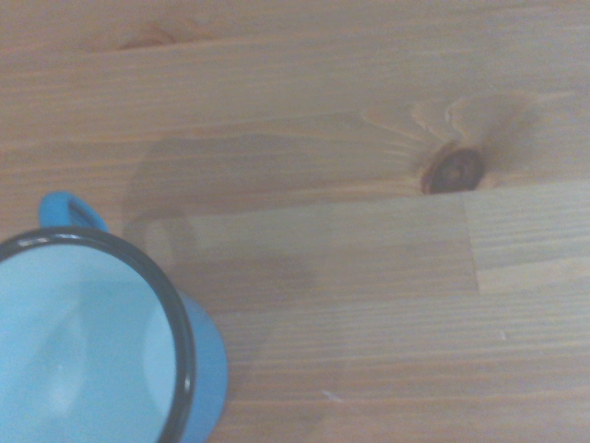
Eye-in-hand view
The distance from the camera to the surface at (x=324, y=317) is 25.1cm.
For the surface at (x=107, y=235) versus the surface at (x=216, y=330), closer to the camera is the surface at (x=107, y=235).
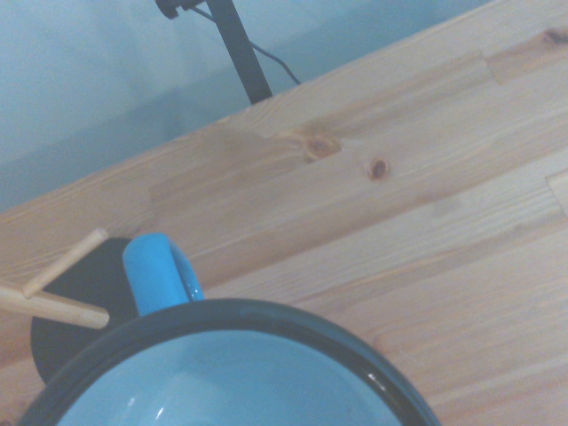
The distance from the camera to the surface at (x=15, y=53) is 78.2cm.
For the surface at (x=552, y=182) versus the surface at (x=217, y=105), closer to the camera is the surface at (x=552, y=182).
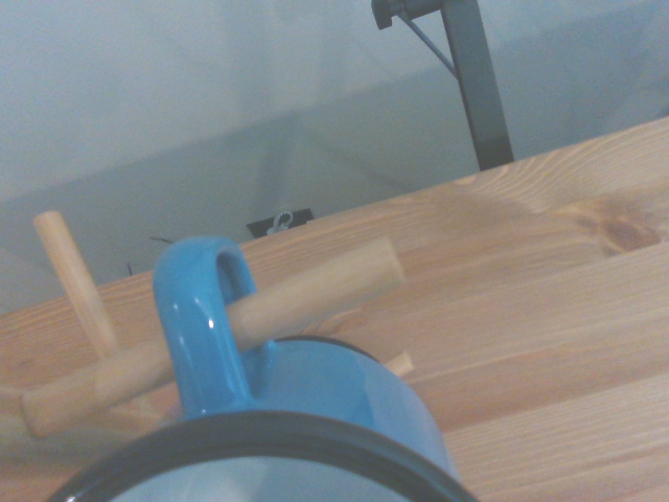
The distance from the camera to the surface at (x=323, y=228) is 45.6cm.
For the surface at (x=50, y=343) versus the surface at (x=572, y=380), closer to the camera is the surface at (x=572, y=380).
